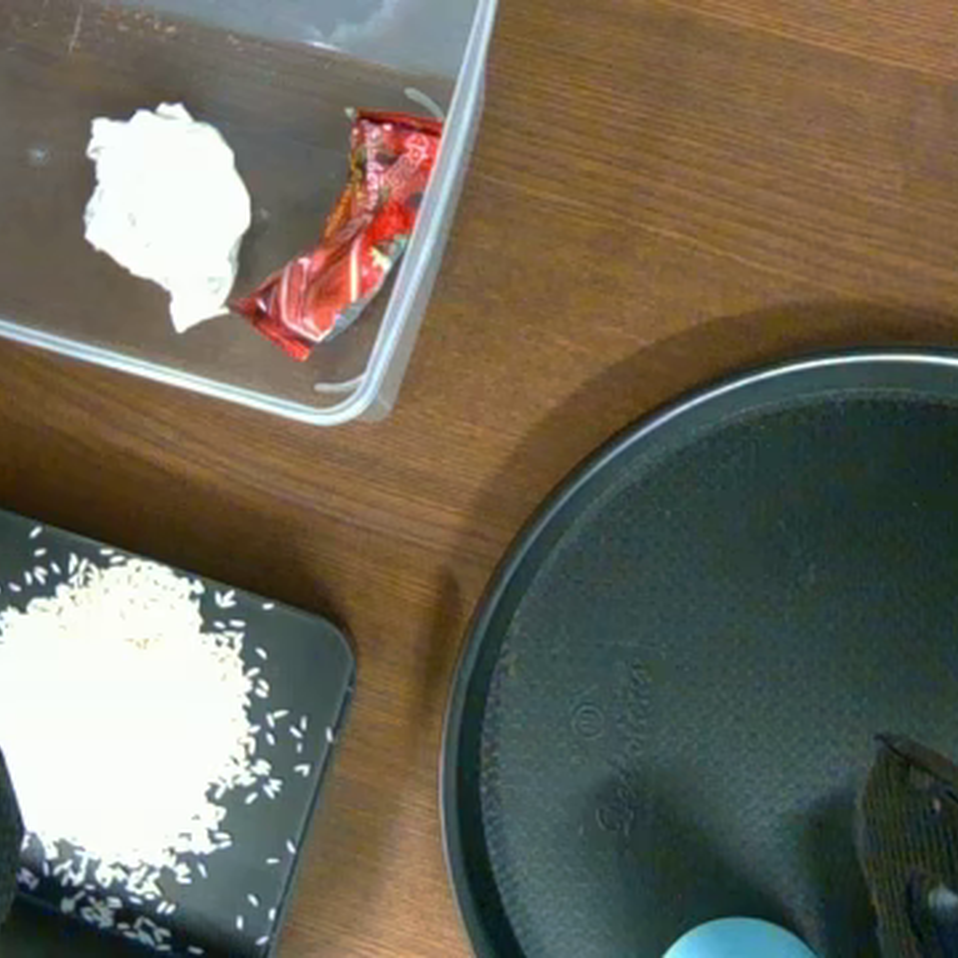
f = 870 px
Q1. How distant is the shallow black tray located at (882,546) from the gripper fingertips?
(A) 7.8 inches (B) 4.7 inches (C) 13.0 inches
A1. (C) 13.0 inches

Q2. How far ahead of the fingertips is the red wrapper located at (310,302), measured along the gripper's pointing direction?
(A) 3.4 inches (B) 11.8 inches (C) 6.3 inches
A2. (B) 11.8 inches

